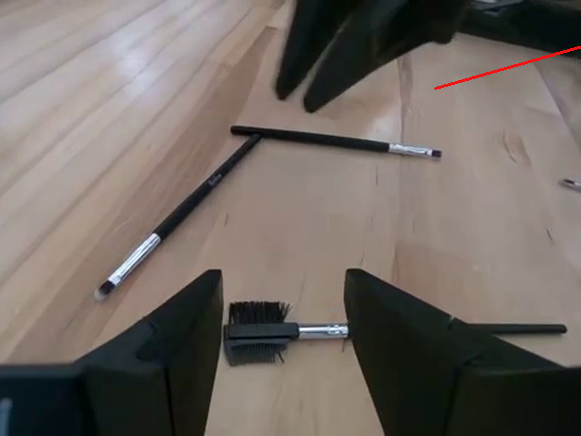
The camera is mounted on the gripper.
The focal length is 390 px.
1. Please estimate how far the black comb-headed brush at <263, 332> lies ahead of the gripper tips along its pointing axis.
3.6 centimetres
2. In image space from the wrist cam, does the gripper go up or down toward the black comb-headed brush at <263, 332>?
down
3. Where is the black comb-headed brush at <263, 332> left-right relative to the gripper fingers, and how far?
0.5 centimetres to the left
